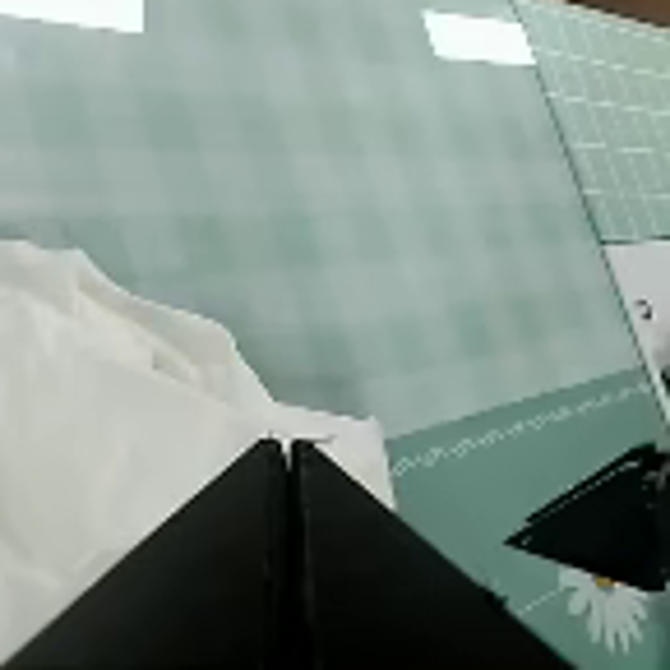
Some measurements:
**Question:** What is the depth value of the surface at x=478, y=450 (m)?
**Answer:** About 0.745 m

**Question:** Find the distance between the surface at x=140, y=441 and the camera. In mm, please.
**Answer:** About 532 mm

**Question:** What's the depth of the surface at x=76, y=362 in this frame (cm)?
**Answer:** About 51.7 cm

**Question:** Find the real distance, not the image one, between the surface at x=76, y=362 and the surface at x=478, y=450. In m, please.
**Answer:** About 0.320 m

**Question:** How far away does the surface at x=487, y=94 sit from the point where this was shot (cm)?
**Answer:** About 92.1 cm

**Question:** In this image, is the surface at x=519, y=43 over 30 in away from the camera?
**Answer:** Yes

